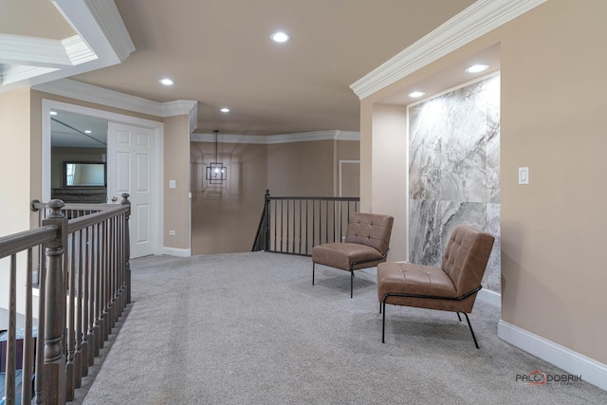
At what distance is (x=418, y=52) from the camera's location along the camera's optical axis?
327cm

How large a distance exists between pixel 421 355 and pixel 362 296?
1.24 metres

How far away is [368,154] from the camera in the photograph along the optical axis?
4.36 m

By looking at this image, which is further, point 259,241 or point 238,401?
point 259,241

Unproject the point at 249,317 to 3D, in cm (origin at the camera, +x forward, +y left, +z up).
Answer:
(287, 46, -97)

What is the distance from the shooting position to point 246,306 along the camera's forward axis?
3.12 meters

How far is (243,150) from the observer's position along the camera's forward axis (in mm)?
8484

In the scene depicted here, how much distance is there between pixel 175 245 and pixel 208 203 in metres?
2.84

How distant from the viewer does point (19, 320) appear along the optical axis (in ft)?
14.0

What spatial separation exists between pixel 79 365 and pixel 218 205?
6.66 m

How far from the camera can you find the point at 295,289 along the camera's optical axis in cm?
366

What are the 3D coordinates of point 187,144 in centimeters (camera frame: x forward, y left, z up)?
(543, 187, 93)

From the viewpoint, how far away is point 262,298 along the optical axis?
337cm

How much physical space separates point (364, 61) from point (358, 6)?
3.58ft

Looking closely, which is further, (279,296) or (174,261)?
(174,261)

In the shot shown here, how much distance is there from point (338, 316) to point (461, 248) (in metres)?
1.15

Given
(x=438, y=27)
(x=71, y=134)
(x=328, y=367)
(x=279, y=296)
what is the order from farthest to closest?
(x=71, y=134) → (x=279, y=296) → (x=438, y=27) → (x=328, y=367)

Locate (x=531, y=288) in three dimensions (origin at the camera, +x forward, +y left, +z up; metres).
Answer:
(2.21, -1.49, -0.57)

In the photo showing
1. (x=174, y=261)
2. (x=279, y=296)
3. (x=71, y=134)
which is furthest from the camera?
(x=71, y=134)

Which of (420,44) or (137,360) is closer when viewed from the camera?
(137,360)

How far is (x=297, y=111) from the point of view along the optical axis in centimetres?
594

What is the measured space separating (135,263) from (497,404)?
15.5 ft

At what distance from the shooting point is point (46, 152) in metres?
4.14
